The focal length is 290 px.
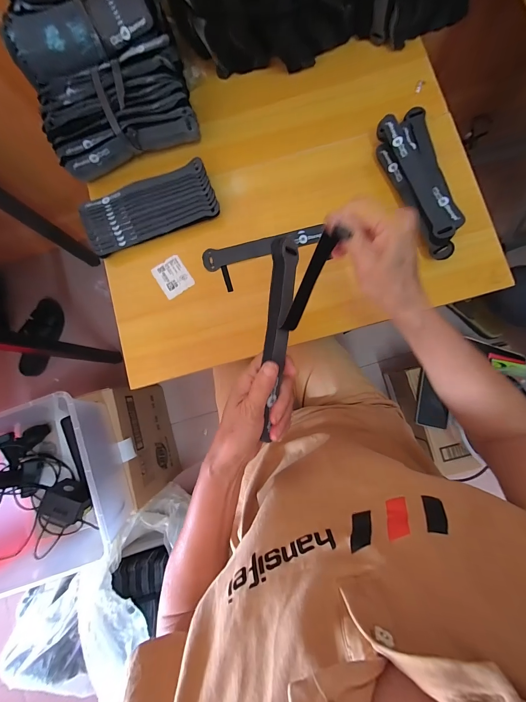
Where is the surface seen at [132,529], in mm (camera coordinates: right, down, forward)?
(-321, 440, 717)

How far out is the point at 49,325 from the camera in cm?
96.7

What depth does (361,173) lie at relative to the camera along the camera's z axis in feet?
1.524

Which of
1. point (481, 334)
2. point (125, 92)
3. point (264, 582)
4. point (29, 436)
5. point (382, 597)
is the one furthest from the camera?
point (481, 334)

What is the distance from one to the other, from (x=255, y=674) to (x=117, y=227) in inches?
20.23

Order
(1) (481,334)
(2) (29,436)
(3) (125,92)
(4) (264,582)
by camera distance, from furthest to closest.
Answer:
(1) (481,334) > (2) (29,436) > (3) (125,92) > (4) (264,582)

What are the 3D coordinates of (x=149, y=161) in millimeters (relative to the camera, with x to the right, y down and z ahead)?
(-191, -319, 488)

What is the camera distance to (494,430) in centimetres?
29.2

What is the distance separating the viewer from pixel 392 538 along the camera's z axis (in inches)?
8.11

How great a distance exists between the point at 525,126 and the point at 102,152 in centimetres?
121.4

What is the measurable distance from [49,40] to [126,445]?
69.9 centimetres

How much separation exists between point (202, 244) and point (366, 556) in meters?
0.435

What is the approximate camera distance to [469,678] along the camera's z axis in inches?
4.69

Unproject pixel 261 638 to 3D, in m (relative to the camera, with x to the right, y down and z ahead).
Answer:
(-0.001, 0.183, 0.185)

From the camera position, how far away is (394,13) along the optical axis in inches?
17.15

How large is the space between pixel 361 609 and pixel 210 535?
0.618 ft

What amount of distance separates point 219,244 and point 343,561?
0.422 meters

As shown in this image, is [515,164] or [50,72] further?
[515,164]

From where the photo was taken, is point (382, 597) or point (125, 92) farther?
point (125, 92)

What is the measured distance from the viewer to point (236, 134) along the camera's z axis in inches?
19.07

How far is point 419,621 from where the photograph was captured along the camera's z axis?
0.512 feet

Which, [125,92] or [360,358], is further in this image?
[360,358]

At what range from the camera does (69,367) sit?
38.66 inches
